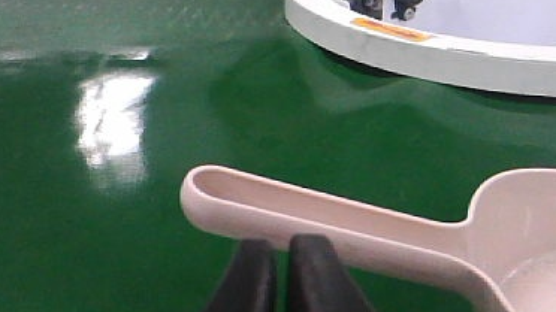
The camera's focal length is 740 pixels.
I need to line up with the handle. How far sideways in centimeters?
left 1.6
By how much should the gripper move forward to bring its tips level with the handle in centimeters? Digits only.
15.4
